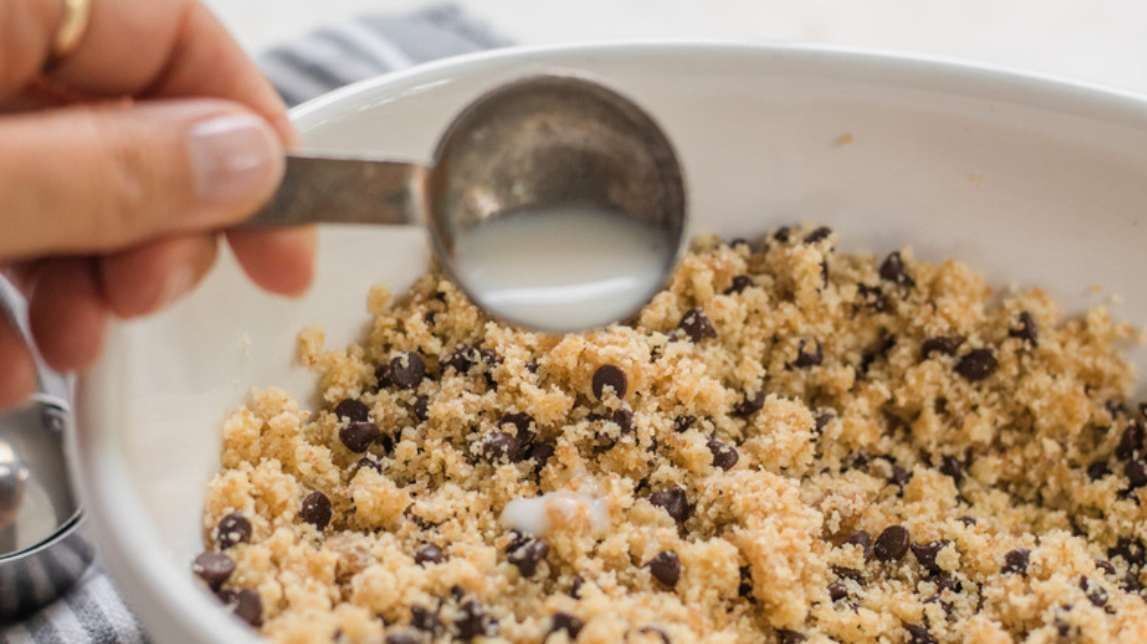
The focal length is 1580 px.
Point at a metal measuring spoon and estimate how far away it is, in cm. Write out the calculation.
Pixel: (524, 202)
Edges: (283, 184), (683, 213)
Apparent span = √((683 - 283)² + (213 - 184)²) = 401 px
Actual span ≈ 6.2 cm
Depth = focal length × actual span / apparent span = 1580 × 6.2 / 401 = 24.4 cm
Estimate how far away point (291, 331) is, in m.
0.276
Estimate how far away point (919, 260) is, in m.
0.309
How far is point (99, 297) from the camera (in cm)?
23.4
